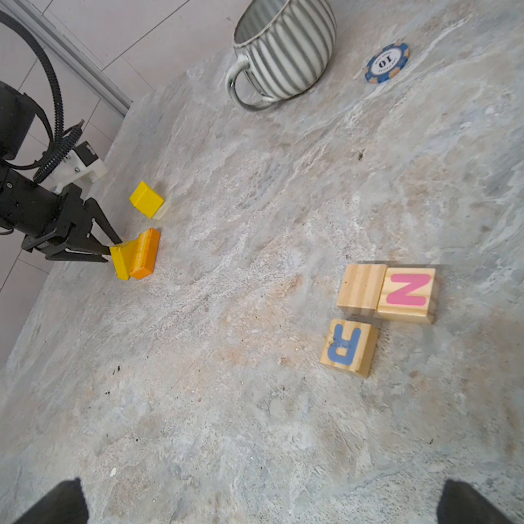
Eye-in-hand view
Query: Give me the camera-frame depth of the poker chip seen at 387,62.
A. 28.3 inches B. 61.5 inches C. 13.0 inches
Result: C
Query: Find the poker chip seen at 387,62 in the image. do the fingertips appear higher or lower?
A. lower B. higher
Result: A
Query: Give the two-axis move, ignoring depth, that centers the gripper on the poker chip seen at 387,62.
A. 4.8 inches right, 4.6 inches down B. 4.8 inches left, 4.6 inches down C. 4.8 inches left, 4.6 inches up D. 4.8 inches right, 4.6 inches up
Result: D
